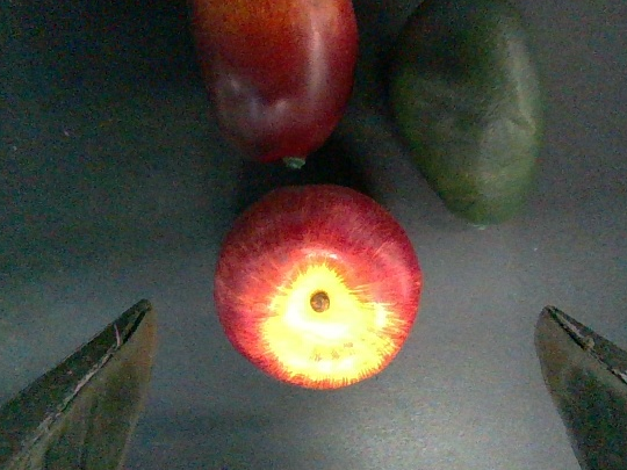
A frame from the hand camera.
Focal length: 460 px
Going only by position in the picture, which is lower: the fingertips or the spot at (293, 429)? the spot at (293, 429)
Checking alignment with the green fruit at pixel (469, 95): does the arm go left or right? right
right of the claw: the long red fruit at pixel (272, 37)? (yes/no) no
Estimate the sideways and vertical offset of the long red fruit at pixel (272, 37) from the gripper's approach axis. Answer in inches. 0.8in left, 1.7in up
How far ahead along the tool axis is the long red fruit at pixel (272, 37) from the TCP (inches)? 3.6in
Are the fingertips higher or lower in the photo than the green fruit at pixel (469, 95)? lower
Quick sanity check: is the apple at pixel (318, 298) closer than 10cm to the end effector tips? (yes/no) yes
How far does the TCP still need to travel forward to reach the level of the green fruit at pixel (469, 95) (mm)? 87mm
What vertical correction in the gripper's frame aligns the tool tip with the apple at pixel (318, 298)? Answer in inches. 1.1in down
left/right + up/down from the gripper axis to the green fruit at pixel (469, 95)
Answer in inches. 1.9in right, 1.0in up
